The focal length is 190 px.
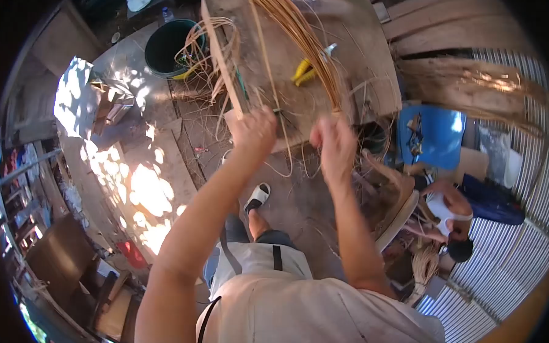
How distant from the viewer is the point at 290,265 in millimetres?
510

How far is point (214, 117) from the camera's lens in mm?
1097

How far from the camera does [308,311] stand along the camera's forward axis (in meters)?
0.217

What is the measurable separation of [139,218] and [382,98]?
162.2cm

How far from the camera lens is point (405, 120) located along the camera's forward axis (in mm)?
1189

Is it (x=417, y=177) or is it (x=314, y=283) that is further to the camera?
(x=417, y=177)

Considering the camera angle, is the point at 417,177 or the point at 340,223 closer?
the point at 340,223

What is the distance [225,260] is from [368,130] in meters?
1.428

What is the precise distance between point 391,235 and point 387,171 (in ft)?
1.164

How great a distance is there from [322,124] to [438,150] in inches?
67.93

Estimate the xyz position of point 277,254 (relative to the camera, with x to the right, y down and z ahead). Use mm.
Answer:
(7, 250, 530)

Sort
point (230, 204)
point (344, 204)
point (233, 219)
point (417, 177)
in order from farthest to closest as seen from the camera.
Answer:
point (417, 177)
point (233, 219)
point (344, 204)
point (230, 204)

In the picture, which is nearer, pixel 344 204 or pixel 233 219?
pixel 344 204

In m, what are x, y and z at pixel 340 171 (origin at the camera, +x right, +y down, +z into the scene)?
(0.106, -0.001, 0.292)

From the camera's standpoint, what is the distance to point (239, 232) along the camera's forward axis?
0.688m

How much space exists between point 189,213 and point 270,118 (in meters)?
0.218

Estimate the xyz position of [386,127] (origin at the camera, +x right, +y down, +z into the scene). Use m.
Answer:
(0.706, -0.296, 1.021)

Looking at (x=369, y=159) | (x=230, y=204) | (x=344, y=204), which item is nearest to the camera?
(x=230, y=204)

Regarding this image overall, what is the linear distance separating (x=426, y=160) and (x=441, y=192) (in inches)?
14.14

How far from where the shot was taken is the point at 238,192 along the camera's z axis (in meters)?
0.285

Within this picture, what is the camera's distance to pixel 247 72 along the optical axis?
1.239 ft

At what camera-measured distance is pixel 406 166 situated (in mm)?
1579

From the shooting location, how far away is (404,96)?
1376mm
